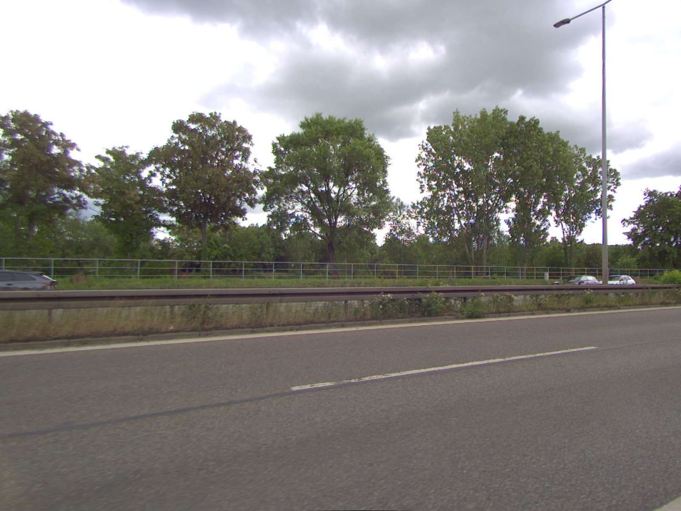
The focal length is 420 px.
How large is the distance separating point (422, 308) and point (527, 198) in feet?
130

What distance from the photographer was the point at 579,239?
48522 mm

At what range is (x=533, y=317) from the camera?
34.9 feet

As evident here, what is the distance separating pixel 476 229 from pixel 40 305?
42.6 meters

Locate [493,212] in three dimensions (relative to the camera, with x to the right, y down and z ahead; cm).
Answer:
(1616, -433, 4329)

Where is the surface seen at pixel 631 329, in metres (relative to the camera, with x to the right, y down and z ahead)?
(6.59, 1.62, 9.13)

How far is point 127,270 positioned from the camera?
29.8 m

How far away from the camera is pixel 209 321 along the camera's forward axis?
8373mm

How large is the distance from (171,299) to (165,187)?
22350 mm

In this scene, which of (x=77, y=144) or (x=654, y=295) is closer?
(x=654, y=295)

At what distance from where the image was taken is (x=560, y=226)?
50060mm

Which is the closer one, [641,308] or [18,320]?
[18,320]

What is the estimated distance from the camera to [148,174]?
3269cm

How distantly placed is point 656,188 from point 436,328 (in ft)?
221

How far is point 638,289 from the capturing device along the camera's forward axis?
1577 centimetres

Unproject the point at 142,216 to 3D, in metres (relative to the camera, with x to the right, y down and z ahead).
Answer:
(-13.57, -2.61, 29.70)

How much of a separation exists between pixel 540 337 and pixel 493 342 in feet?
4.34

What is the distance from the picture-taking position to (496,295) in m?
12.3

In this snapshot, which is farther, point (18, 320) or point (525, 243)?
point (525, 243)

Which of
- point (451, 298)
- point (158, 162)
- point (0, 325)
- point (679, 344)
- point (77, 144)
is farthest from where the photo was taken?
point (158, 162)

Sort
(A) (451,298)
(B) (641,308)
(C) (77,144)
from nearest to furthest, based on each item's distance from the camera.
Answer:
1. (A) (451,298)
2. (B) (641,308)
3. (C) (77,144)

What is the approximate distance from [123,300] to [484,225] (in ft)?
131

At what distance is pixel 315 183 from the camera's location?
32.3m
